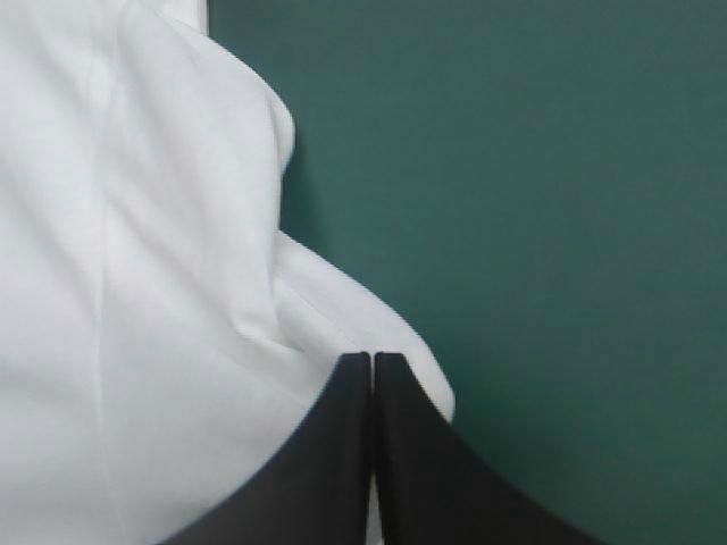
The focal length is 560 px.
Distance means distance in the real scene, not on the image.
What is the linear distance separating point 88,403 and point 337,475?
0.535 ft

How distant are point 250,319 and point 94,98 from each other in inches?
4.61

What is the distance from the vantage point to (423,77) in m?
0.22

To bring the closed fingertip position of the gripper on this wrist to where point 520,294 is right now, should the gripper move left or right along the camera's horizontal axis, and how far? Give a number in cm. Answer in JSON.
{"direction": "right", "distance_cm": 5.6}

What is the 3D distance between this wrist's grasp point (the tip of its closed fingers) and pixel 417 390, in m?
0.03

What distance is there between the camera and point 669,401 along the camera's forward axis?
0.623 ft

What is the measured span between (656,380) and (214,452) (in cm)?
15.1

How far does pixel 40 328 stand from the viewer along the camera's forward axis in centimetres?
20.9

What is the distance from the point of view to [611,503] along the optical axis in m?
0.19

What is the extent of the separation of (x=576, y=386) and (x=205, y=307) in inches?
5.20

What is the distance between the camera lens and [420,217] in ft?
0.69

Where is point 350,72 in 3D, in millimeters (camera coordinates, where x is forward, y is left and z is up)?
(224, 5, 69)

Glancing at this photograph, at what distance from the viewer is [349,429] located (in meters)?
0.09

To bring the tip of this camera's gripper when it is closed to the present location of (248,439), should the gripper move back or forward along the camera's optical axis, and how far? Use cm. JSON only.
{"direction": "forward", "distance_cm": 6.5}

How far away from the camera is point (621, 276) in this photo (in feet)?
0.65

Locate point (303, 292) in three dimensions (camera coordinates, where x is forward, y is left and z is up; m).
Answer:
(0.190, 0.020, -0.016)

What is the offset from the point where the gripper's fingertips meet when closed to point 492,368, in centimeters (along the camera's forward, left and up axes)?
(7.6, -4.4, -1.1)

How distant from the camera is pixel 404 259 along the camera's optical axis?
20.8cm

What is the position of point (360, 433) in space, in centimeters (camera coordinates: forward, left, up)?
(8.7, 0.0, -2.9)

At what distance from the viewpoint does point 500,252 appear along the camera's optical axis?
0.672 feet

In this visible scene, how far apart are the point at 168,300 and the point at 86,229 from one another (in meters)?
0.05

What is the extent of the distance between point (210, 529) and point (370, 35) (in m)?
0.20
